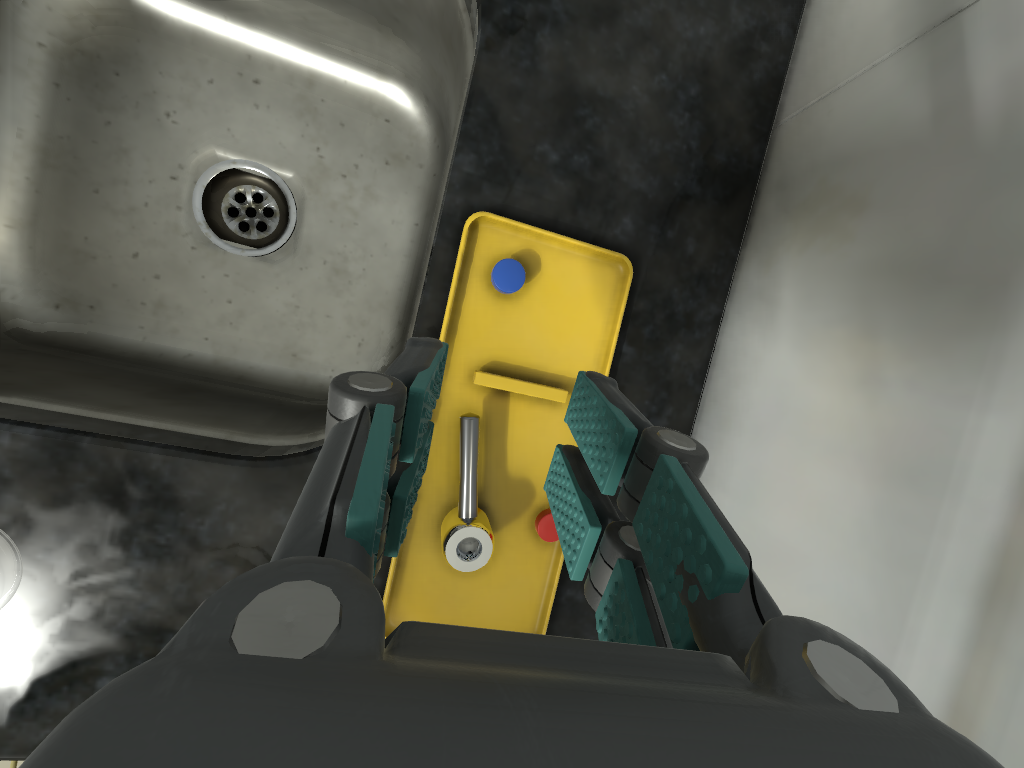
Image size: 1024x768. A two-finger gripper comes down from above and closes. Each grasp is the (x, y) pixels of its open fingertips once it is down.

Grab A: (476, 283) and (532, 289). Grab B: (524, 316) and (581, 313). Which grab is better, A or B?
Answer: A

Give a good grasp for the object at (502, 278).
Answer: [[483, 252], [526, 305]]

